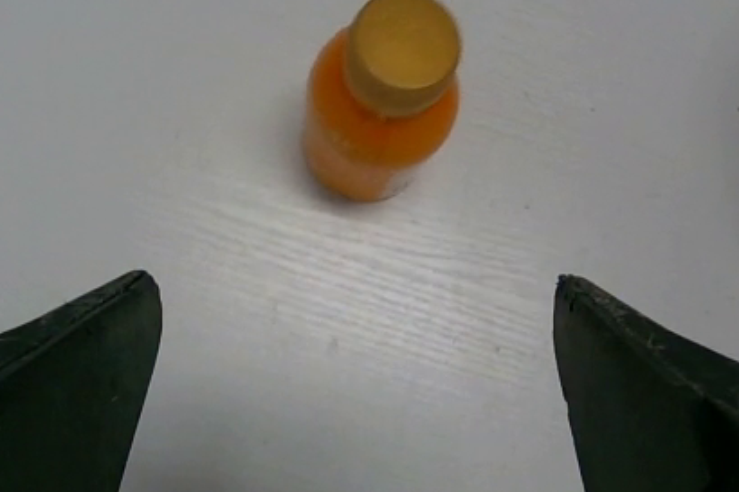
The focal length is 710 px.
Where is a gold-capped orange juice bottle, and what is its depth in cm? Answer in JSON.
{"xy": [383, 98], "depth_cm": 24.7}
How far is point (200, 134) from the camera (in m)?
0.344
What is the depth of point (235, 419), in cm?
31.9
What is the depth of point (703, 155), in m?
0.381
